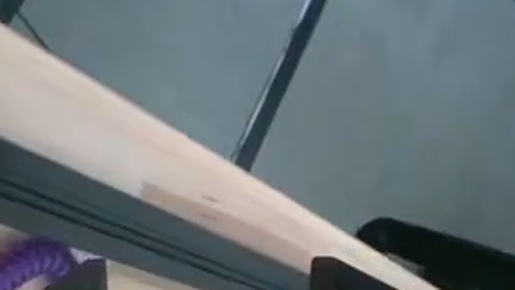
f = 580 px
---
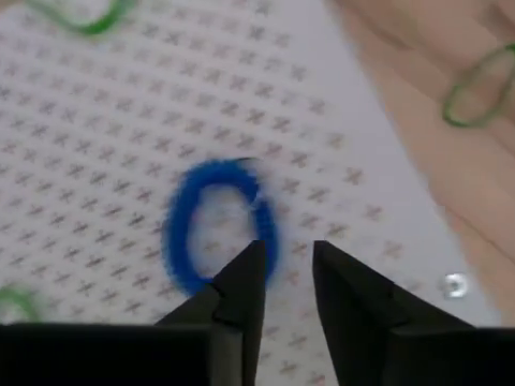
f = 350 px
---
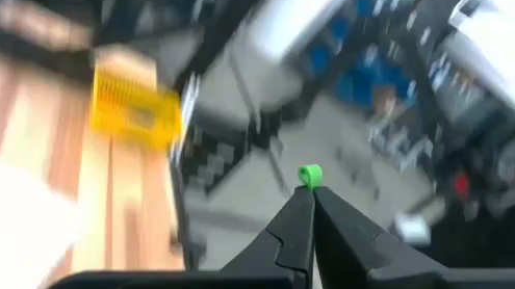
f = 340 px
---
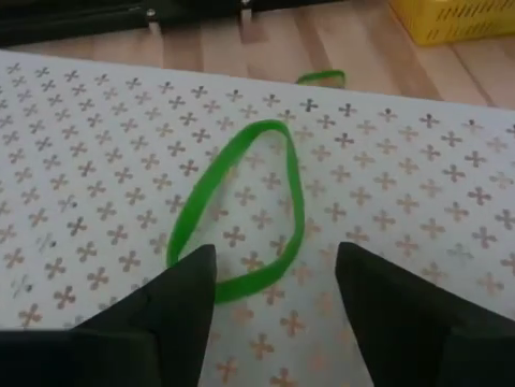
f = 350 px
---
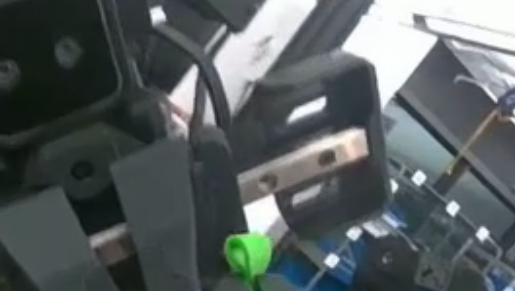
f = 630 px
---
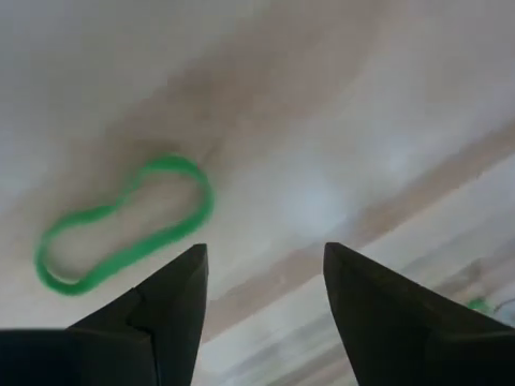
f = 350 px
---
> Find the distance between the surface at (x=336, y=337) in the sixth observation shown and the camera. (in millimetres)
250 millimeters
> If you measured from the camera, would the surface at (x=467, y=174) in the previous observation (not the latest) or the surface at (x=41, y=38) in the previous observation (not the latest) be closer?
The surface at (x=41, y=38) in the previous observation (not the latest)
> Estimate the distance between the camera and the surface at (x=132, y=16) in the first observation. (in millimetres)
1107 millimeters
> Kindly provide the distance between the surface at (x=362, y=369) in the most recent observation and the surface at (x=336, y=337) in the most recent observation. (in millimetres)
180 millimeters
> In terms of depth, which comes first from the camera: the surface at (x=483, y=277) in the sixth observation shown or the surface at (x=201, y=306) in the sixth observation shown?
The surface at (x=201, y=306) in the sixth observation shown
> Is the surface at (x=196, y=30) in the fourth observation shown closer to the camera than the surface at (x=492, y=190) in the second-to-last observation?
Yep
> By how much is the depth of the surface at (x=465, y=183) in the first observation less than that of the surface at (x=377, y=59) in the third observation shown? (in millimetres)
2753 millimeters
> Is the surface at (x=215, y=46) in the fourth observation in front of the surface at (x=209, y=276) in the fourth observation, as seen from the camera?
Nope
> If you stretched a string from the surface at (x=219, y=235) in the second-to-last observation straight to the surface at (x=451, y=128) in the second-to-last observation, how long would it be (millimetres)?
5854 millimeters
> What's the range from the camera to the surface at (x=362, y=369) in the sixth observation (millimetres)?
84 millimeters
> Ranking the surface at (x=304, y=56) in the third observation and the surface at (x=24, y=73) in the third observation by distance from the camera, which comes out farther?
The surface at (x=304, y=56) in the third observation
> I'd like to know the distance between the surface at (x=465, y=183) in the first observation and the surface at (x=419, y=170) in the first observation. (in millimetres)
419 millimeters
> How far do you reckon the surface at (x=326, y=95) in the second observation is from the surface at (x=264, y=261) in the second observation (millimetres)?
82 millimeters
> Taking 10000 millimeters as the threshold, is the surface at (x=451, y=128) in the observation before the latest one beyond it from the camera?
Nope
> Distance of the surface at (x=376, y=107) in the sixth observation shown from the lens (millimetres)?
126 millimeters
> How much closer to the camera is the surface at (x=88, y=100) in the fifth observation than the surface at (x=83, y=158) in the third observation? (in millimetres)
321 millimeters
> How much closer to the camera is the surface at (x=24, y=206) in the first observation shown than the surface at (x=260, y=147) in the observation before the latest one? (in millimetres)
60 millimeters
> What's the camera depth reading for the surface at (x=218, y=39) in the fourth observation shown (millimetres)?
369 millimeters
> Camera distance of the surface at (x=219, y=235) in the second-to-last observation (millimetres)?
168 millimeters
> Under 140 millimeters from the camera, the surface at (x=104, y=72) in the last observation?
Yep
